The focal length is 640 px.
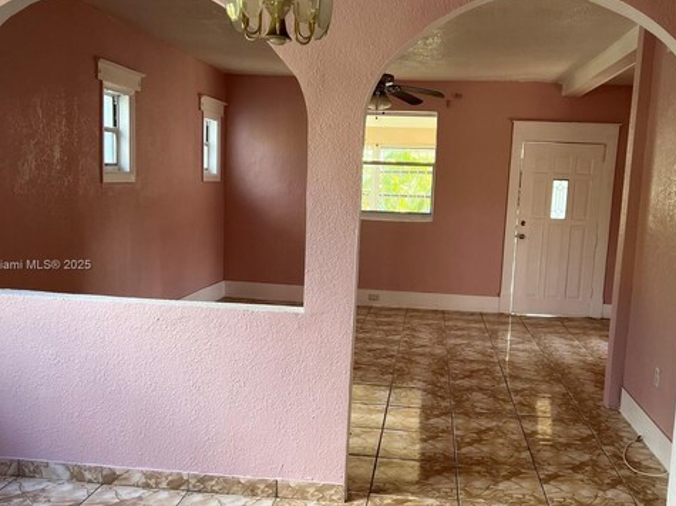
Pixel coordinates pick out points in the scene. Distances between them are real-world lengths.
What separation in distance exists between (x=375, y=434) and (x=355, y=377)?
1.05 meters

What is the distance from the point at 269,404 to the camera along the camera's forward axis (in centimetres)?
276

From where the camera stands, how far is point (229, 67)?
21.8 ft

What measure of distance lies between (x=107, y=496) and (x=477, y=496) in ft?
5.40

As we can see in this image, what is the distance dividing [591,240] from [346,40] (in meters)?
5.02

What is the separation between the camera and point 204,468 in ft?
9.38

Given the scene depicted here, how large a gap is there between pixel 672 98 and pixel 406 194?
3.86 meters

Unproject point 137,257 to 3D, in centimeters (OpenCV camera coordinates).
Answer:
(-160, 4, 517)

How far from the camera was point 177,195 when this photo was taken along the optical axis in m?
5.89

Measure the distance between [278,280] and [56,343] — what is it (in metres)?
4.48

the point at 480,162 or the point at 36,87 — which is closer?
the point at 36,87

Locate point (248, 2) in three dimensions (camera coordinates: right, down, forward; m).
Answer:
(-0.24, -0.67, 1.73)

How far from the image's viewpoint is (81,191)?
4.34 metres

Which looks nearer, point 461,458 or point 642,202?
point 461,458

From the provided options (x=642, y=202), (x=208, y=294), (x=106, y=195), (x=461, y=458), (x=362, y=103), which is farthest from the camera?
(x=208, y=294)

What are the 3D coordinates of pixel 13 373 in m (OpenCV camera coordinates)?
(-1.46, 0.54, 2.93)

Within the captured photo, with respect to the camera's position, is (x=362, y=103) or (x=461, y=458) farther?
(x=461, y=458)

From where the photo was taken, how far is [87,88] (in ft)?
14.3

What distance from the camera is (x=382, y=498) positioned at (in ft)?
9.32

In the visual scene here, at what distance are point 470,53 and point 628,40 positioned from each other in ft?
4.31

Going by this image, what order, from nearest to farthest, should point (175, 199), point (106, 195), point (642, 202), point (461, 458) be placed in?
point (461, 458), point (642, 202), point (106, 195), point (175, 199)

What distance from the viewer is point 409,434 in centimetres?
358

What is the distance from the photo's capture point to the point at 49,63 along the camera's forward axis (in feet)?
12.8
